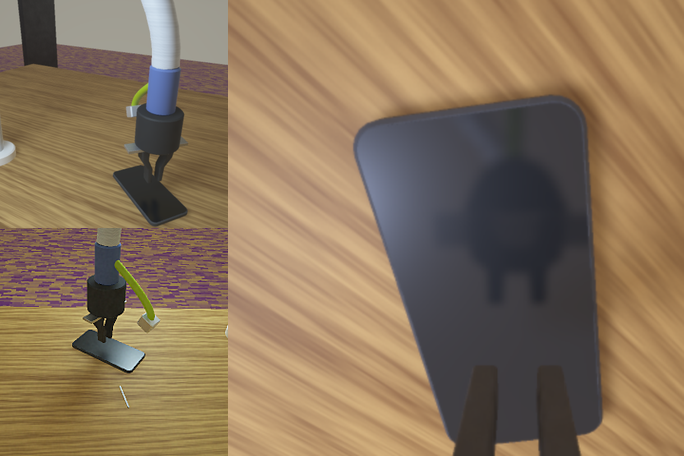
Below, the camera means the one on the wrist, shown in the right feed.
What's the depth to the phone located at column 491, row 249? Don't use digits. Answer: twelve centimetres
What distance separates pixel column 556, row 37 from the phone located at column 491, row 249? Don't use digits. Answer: seven centimetres
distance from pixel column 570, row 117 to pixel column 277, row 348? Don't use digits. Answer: sixteen centimetres
